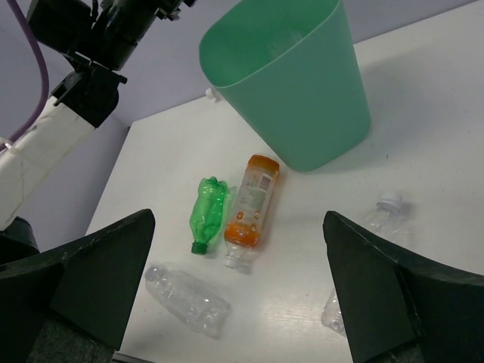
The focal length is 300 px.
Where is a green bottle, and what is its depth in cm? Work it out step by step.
Location: (207, 215)
Edge pixels: (198, 254), (215, 178)
Apparent span = sqrt((215 - 198)^2 + (254 - 178)^2) = 78 px
Real span: about 16.0 cm
Depth = focal length * real span / apparent span = 300 * 16.0 / 78 = 61.5 cm
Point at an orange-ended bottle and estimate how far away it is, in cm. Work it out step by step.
Location: (244, 226)
Edge pixels: (231, 267), (267, 157)
Apparent span = sqrt((267 - 231)^2 + (267 - 157)^2) = 116 px
Real span: about 21.1 cm
Depth = focal length * real span / apparent span = 300 * 21.1 / 116 = 54.6 cm
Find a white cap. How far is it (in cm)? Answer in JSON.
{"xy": [392, 200], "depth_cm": 42.3}
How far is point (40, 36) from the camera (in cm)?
34.4
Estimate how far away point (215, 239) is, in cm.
60.9
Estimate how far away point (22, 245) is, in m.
0.384
